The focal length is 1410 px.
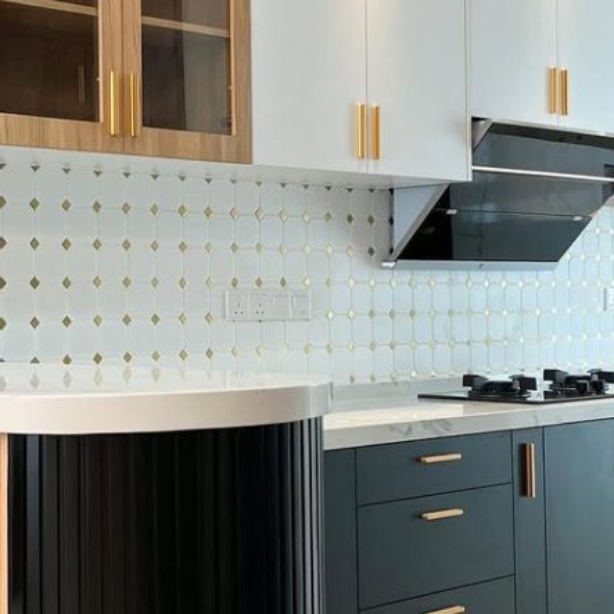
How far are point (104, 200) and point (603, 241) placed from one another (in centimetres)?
220

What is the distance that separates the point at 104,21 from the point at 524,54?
155 cm

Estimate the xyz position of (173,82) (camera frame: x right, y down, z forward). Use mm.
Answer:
(-296, -500, 3109)

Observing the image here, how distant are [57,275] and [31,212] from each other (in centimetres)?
16

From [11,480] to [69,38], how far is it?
130 centimetres

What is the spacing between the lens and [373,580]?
3.27 meters

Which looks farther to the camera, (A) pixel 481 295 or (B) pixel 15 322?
(A) pixel 481 295

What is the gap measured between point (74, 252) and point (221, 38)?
63 centimetres

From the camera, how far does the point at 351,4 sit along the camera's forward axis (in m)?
3.54

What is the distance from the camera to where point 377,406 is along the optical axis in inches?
151

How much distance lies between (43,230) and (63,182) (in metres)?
0.13

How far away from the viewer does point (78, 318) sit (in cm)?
339

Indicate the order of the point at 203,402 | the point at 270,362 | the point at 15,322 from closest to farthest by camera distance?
the point at 203,402
the point at 15,322
the point at 270,362

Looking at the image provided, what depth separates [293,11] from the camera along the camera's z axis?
3.38m

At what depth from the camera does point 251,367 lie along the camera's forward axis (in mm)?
3775

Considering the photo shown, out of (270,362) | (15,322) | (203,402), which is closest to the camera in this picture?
(203,402)

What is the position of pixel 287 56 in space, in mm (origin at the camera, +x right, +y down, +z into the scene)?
(-47, -603, 3367)

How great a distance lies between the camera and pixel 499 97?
13.0 feet

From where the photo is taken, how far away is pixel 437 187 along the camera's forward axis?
13.2 feet

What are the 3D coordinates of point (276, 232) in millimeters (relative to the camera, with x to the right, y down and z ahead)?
(-84, -207, 3872)

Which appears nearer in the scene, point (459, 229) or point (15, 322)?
point (15, 322)

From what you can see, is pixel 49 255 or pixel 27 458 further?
pixel 49 255

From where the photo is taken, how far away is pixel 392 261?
416cm
